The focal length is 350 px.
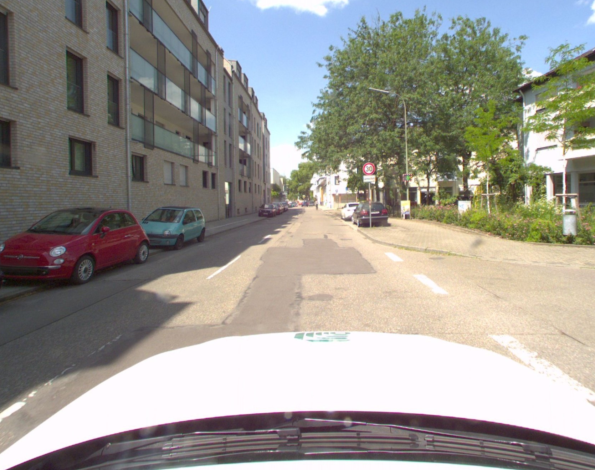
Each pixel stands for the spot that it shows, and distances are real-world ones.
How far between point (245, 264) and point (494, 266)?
5.81 meters

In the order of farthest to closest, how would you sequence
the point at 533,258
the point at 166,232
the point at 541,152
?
the point at 541,152
the point at 166,232
the point at 533,258

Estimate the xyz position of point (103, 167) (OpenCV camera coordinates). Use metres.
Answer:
(-7.31, -2.56, 13.39)

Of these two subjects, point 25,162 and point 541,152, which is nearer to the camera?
point 25,162

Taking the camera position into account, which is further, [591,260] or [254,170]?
[254,170]

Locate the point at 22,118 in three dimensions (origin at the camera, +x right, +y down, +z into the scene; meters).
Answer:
(-7.57, -3.22, 9.77)

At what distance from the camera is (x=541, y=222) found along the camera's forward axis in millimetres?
10653

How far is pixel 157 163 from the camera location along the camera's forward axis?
17611 mm

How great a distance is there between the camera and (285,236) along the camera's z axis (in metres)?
15.1

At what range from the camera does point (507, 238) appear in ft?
37.7

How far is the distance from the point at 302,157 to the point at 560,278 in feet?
101

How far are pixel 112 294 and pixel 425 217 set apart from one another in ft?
60.8

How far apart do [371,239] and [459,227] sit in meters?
5.43

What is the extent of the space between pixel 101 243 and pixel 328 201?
6327 centimetres

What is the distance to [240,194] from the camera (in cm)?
3600

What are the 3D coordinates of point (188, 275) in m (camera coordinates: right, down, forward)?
(-2.36, 0.84, 7.83)

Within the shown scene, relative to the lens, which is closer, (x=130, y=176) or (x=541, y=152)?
(x=130, y=176)

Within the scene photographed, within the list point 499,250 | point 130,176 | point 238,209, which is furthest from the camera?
point 238,209

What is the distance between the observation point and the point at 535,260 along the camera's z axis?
8.08 m

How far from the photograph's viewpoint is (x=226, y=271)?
8.06 metres

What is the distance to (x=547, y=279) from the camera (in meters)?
6.34

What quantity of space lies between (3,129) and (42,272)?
5454mm

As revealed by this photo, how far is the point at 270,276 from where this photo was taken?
7271 mm
